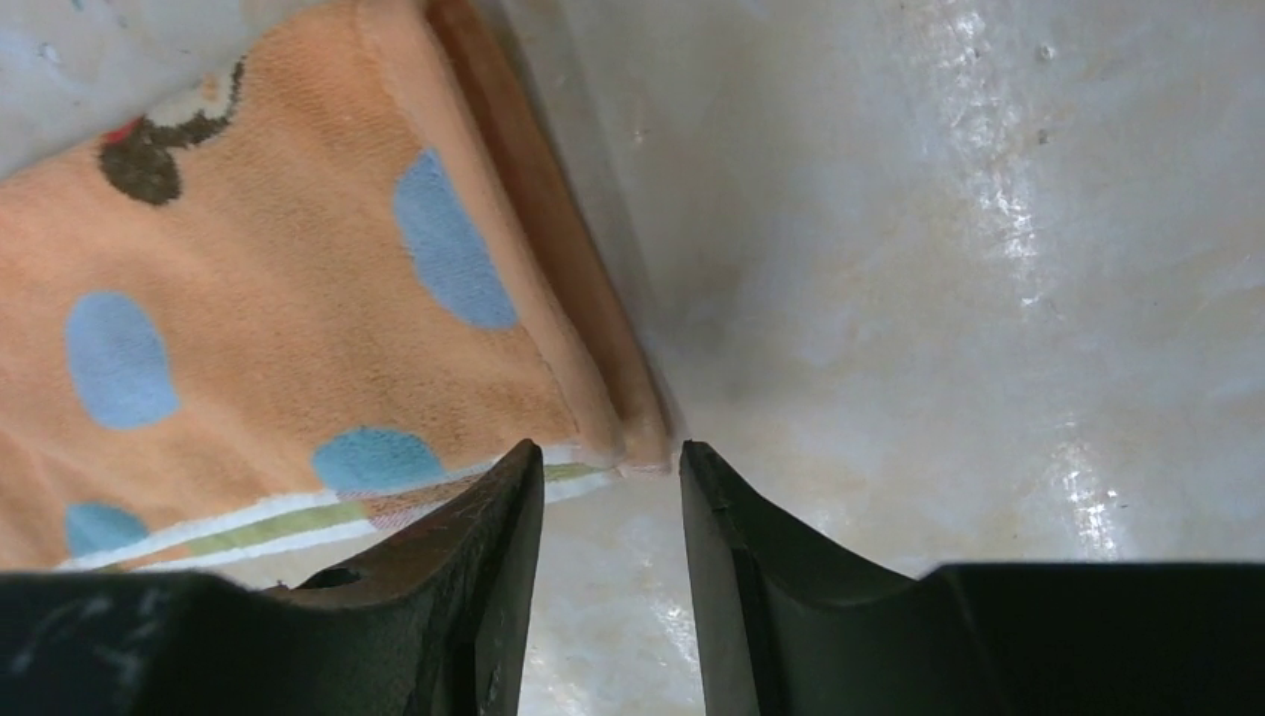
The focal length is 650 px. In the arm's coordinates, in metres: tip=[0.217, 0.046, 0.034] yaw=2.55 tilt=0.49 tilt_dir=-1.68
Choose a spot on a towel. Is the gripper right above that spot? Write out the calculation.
Towel: at (309, 306)
Going straight down, the gripper lands at: (632, 417)
Error right in the image ~ -0.087 m
Error up in the image ~ 0.022 m
Image right, in the arm's axes = (cos(yaw), sin(yaw)) = (cos(2.55), sin(2.55)) = (-0.830, 0.558)
Image up, in the arm's axes = (-sin(yaw), cos(yaw)) = (-0.558, -0.830)
Move = error right * image right + error up * image up = -0.087 * (-0.830, 0.558) + 0.022 * (-0.558, -0.830) = (0.060, -0.067) m
Goal = tip + move = (0.217, 0.046) + (0.060, -0.067) = (0.277, -0.021) m
Length of the move = sqrt(0.060**2 + (-0.067)**2) = 0.090 m
Lined up (within 0.02 m)? 0.090 >= 0.02, so no
